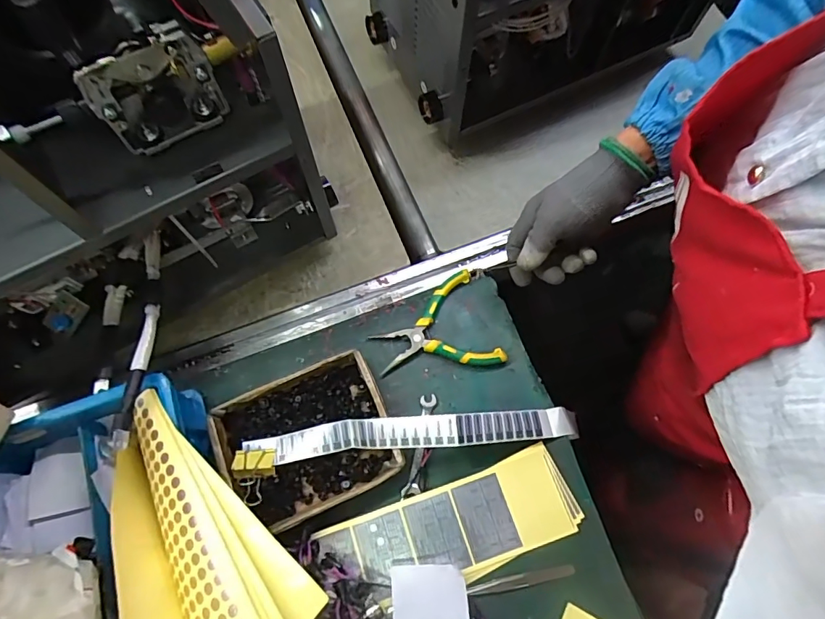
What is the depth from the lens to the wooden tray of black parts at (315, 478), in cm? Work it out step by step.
Edge pixels: (219, 473), (382, 398)
True span across the view ≈ 19.1 cm
Span in pixels = √((382 - 219)² + (473 - 398)²) = 179 px
Focal length ≈ 460 px
Distance from the camera = focal length × true span / span in pixels = 460 × 19.1 / 179 = 49.1 cm
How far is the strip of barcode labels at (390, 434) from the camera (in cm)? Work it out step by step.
Edge pixels: (242, 448), (573, 419)
True span across the view ≈ 34.6 cm
Span in pixels = √((573 - 242)² + (448 - 419)²) = 332 px
Distance from the camera = focal length × true span / span in pixels = 460 × 34.6 / 332 = 47.9 cm
